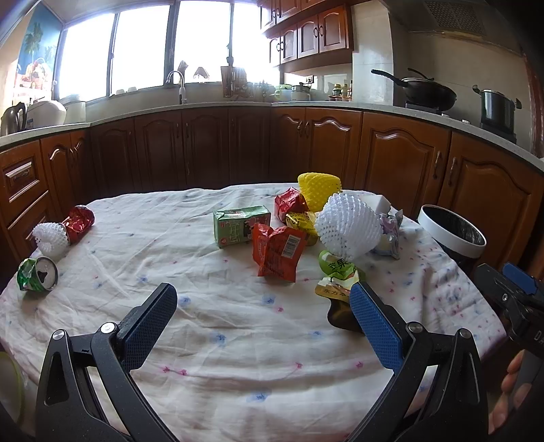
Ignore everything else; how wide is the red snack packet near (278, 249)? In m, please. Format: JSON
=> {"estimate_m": 0.064}
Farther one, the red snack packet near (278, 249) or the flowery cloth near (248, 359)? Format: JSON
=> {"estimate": "red snack packet"}
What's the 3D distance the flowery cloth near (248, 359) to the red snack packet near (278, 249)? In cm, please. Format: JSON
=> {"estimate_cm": 13.6}
